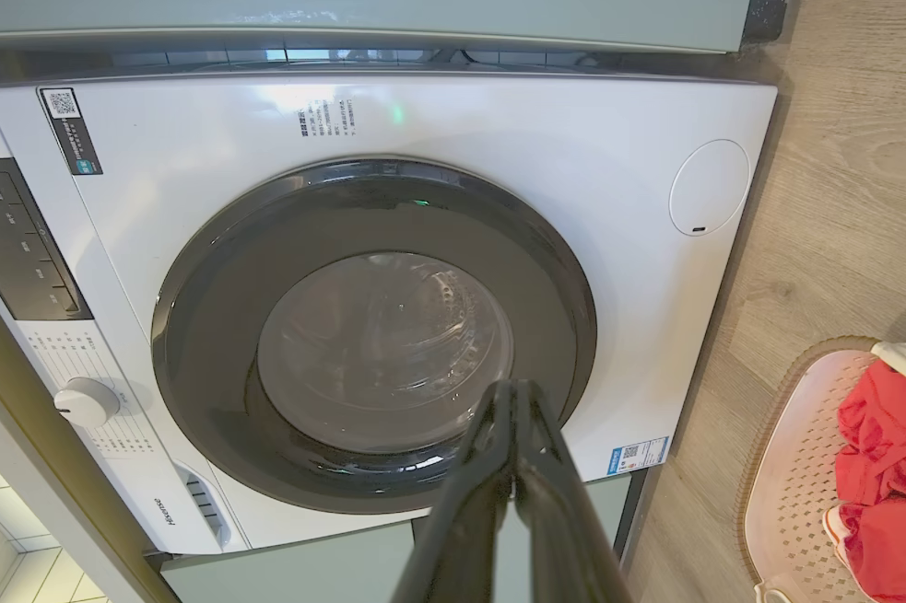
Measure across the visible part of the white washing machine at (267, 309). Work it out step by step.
Real span ≈ 82.3 cm
Edge pixels: (9, 323), (718, 286)
Apparent span = √((718 − 9)² + (323 − 286)²) = 710 px
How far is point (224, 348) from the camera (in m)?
0.495
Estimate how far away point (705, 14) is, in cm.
47.0
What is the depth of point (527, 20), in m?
0.434
